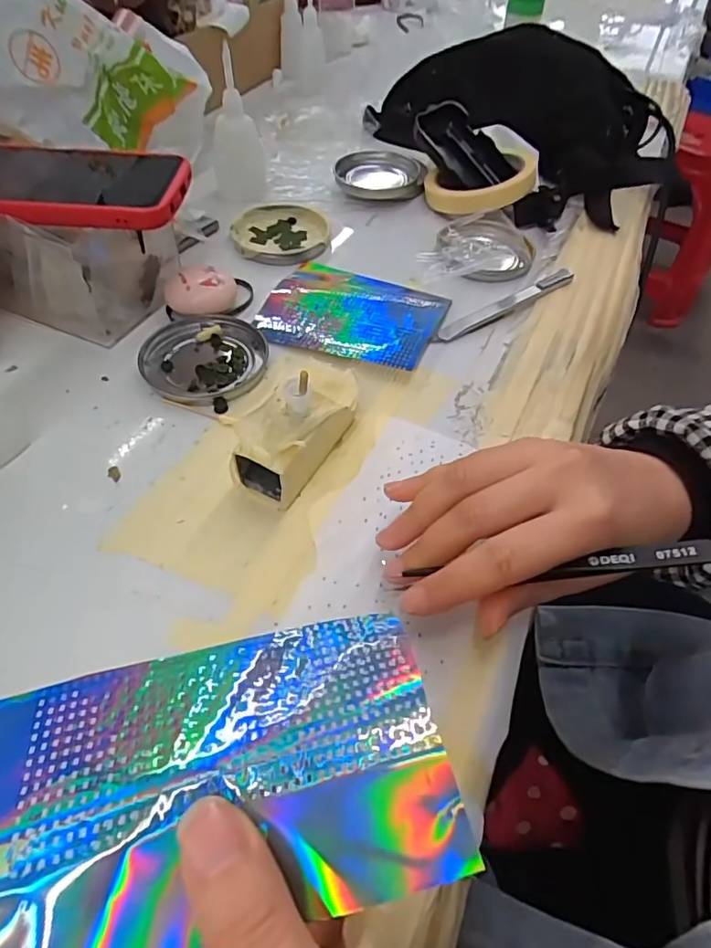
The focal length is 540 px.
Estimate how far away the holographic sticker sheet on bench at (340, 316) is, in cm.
38.3
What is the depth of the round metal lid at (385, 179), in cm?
50.9
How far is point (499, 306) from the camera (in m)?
0.393
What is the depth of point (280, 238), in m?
0.443
